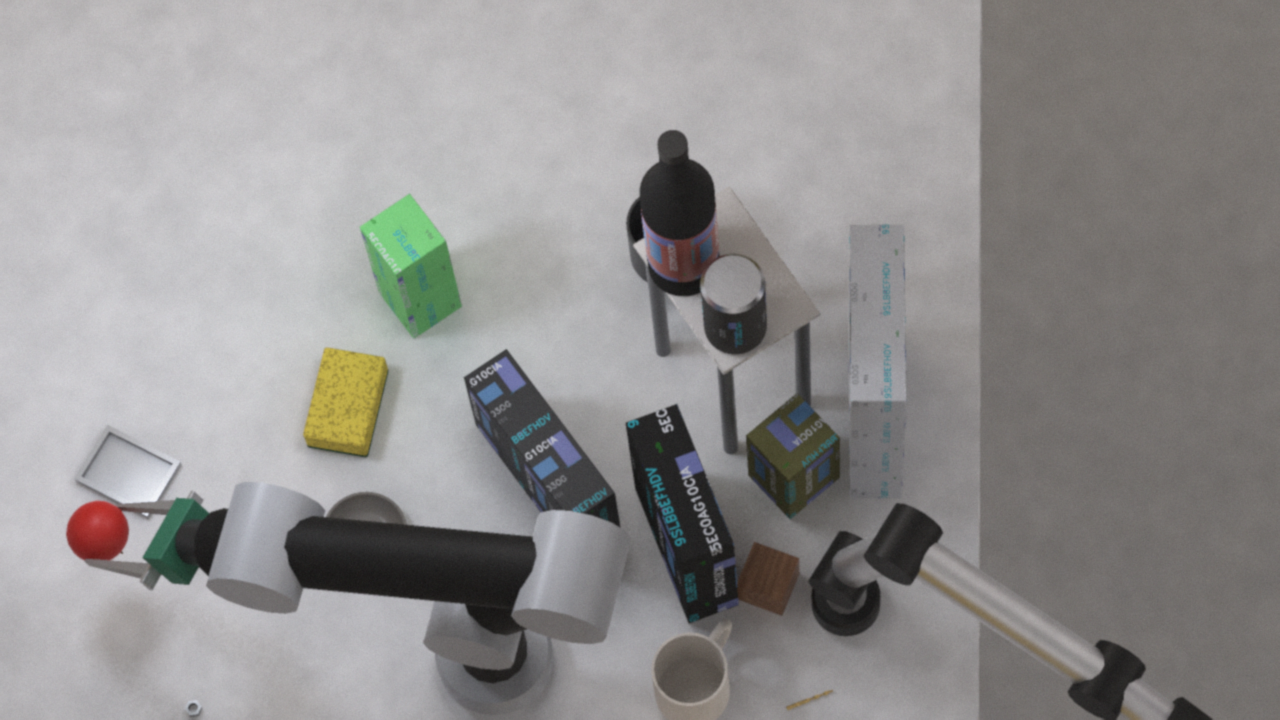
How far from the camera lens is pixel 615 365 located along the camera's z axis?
13.927ft

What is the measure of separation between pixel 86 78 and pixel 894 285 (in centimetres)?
105.5

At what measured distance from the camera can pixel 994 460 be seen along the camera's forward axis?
502.2 cm

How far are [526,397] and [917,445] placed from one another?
44.9 cm

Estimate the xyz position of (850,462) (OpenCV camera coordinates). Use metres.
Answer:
(0.226, 0.110, 4.064)

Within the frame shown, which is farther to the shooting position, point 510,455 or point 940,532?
point 510,455

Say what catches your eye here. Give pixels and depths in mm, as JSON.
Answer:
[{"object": "cube", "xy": [768, 578], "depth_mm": 4089}, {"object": "can", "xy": [734, 303], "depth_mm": 3826}]

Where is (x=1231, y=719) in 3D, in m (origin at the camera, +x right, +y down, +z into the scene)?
(0.763, 0.464, 4.877)

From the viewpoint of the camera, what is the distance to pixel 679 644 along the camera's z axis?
4.061 meters

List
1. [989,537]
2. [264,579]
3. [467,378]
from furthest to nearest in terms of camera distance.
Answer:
[989,537], [467,378], [264,579]

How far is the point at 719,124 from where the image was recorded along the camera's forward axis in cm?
434.8

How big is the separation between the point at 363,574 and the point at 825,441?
22.22 inches

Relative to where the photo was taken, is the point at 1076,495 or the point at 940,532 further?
the point at 1076,495

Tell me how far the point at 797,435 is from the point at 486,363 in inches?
13.60

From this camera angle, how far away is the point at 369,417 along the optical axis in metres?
4.196

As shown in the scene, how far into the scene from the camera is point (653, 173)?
3.774 m

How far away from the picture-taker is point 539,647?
4.092 meters

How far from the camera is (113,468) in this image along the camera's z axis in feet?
13.862
